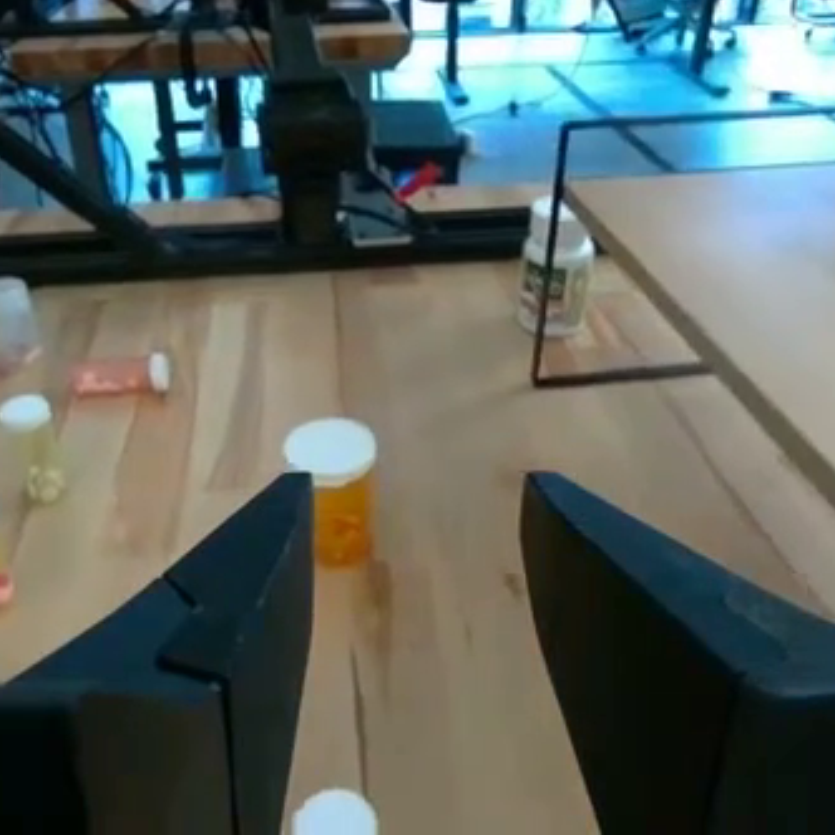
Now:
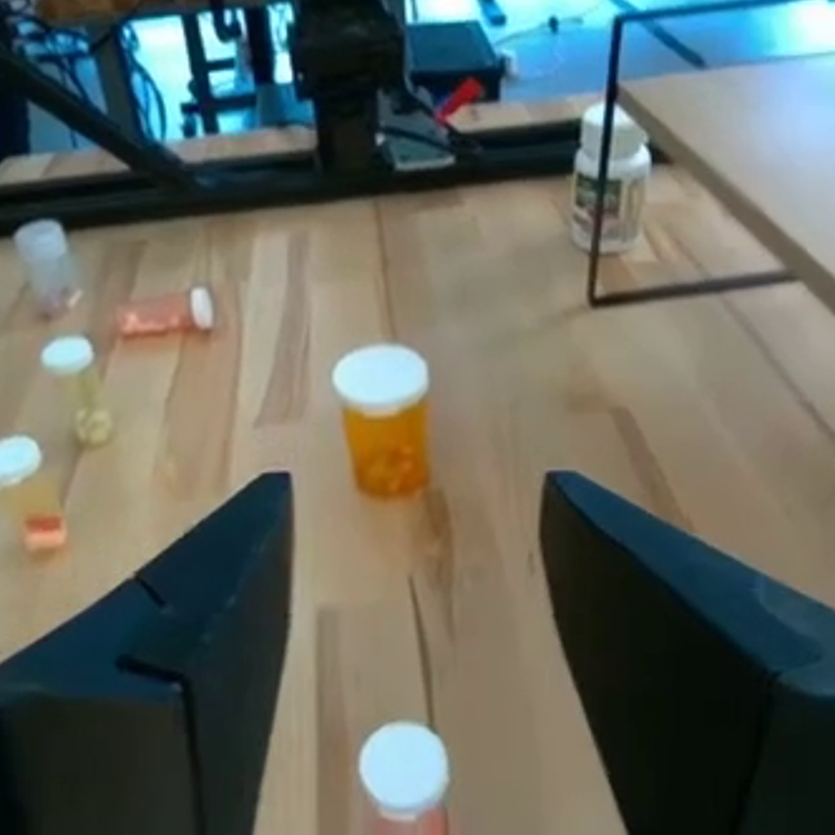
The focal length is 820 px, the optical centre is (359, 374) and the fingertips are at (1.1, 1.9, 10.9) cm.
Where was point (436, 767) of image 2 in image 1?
[367, 833]
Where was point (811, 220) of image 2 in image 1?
[727, 322]
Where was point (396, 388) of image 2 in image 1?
[346, 459]
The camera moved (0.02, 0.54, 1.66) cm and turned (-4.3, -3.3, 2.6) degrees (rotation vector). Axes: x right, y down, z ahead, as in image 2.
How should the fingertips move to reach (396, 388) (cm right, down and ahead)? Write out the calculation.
Match in image 1: (346, 459)
Lens distortion: small
With the camera's turn undone = (346, 459) rotated by (4.3, 3.3, -2.6) degrees = (396, 397)
Shift in y = 397 - 388 = 9 px, too small to triangulate
Depth by eye ≈ 37.2 cm
Right of the camera = (x - centre x) · depth / focal length = (396 - 359) · 37.2 / 820 = 1.7 cm
Down from the camera = (y - centre y) · depth / focal length = (388 - 374) · 37.2 / 820 = 0.6 cm
From the fingertips = (right, down, depth) - fingertips = (1.7, 0.6, 37.2) - (1.1, 1.9, 10.9) = (0.6, -1.3, 26.3) cm
Between the fingers? no
